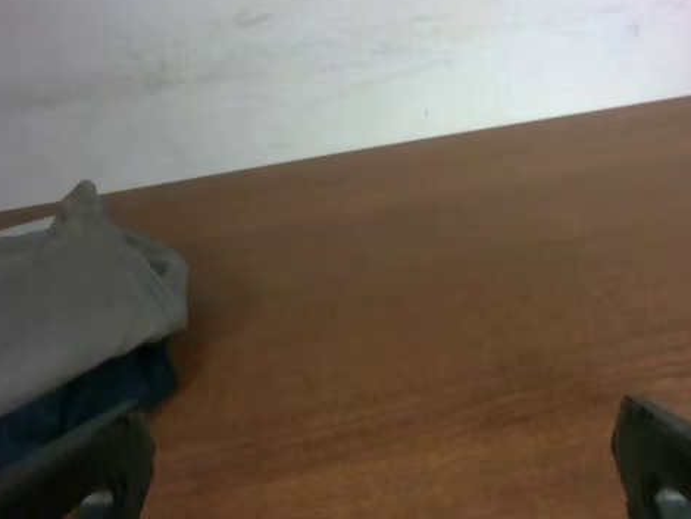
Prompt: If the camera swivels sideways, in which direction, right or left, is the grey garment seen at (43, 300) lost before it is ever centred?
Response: right

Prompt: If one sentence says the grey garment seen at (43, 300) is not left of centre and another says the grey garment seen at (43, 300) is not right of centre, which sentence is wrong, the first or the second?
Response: the first

